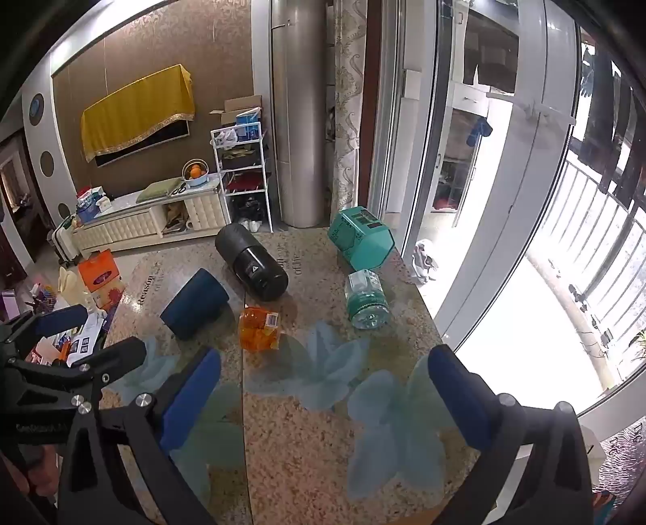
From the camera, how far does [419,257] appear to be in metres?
1.34

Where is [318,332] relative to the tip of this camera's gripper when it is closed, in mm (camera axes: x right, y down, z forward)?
(-13, 55, 263)

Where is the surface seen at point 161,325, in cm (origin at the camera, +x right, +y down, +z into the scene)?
(-31.0, 9.4, 38.8)

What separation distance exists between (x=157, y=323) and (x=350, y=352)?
36.3 centimetres

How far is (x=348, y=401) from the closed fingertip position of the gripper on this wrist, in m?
0.23

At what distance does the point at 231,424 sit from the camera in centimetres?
28.0

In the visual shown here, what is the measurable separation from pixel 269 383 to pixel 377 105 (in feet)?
5.02

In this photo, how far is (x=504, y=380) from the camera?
937 mm

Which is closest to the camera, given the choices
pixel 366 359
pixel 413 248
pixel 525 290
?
pixel 366 359

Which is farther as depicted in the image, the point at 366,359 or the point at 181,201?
the point at 181,201

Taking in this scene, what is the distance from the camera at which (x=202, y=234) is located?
5.690ft

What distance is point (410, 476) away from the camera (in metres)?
0.23

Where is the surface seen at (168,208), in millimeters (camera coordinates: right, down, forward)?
(-1307, -554, 1702)

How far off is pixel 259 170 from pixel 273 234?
1.39m

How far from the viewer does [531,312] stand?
48.75 inches

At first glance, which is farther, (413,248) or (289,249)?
(413,248)

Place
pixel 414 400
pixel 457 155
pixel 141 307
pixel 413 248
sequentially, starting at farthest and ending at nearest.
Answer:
pixel 457 155
pixel 413 248
pixel 141 307
pixel 414 400

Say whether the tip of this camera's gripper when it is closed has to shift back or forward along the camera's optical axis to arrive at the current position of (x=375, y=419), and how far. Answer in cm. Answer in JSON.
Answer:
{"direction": "forward", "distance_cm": 16.3}

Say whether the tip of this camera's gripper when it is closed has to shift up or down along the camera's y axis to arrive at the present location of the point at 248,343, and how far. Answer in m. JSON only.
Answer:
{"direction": "down", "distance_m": 0.060}

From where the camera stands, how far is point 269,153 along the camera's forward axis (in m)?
1.53

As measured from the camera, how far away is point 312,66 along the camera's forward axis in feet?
3.47

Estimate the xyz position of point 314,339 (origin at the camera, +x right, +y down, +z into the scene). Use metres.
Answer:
(-0.018, 0.101, 0.384)

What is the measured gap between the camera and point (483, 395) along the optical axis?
0.226ft

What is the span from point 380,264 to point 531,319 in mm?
1461

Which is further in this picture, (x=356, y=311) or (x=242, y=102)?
(x=242, y=102)

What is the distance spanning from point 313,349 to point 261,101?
1.74 metres

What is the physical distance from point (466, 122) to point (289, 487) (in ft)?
6.72
